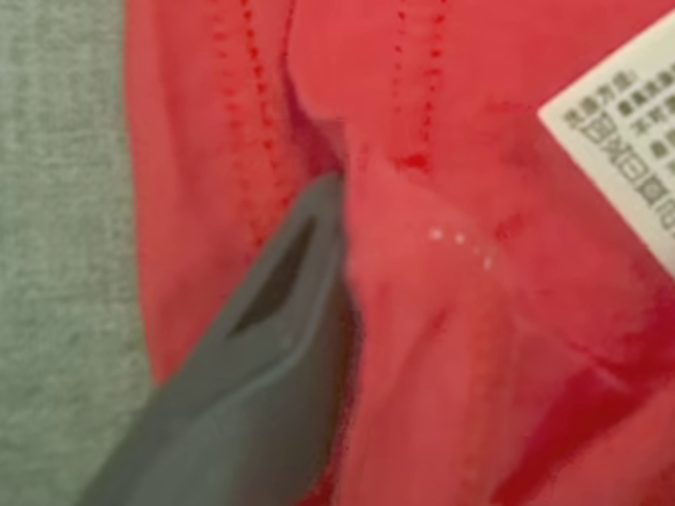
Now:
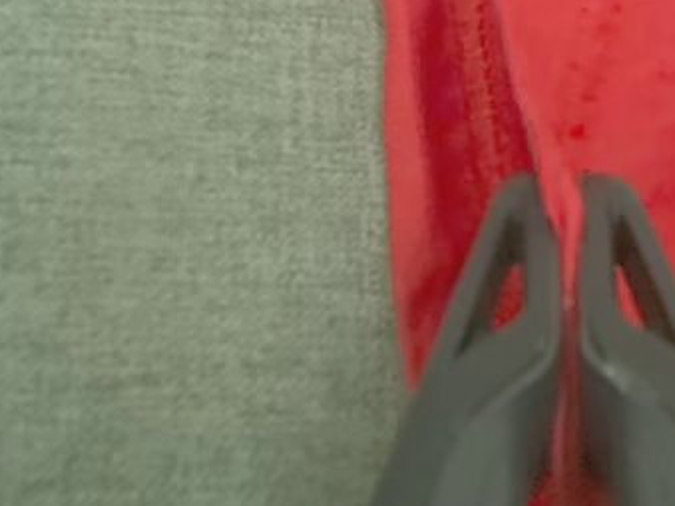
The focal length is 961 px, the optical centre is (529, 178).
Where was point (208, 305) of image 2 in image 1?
out of view
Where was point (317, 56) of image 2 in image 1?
[47, 33]
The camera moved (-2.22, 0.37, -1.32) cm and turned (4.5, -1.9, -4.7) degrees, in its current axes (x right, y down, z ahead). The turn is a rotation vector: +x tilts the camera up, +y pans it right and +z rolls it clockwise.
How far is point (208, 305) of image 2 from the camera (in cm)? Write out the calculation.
In image 1: out of view, so can't triangulate
Depth ≈ 10.8 cm
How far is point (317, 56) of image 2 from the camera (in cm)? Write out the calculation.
In image 1: (47, 33)
Lens distortion: small
Corrected for the turn = (47, 33) rotated by (-4.5, 1.9, 4.7) degrees = (101, 74)
Parallax in x = 101 − 317 = -216 px
Pixels from centre = 101 − 529 = -428 px
Depth = (focal length × move right − pixels from centre × move ahead) ÷ parallax = (961 × (-2.22) − (-428) × (-1.32)) ÷ (-216) = (-2133.42 − 564.96) ÷ (-216) = -2698.38 ÷ (-216) = 12.5 cm
